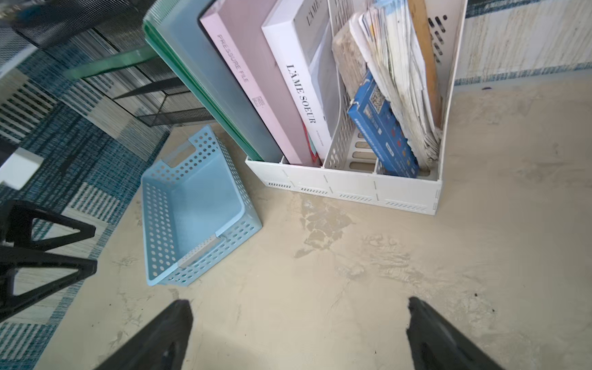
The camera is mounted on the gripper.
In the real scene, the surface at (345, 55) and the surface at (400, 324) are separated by 35.8 centimetres, point to point.
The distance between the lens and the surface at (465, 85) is 46.5 centimetres.
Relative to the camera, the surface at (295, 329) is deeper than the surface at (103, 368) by 29.1 centimetres.
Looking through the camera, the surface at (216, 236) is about 40.8 centimetres away.
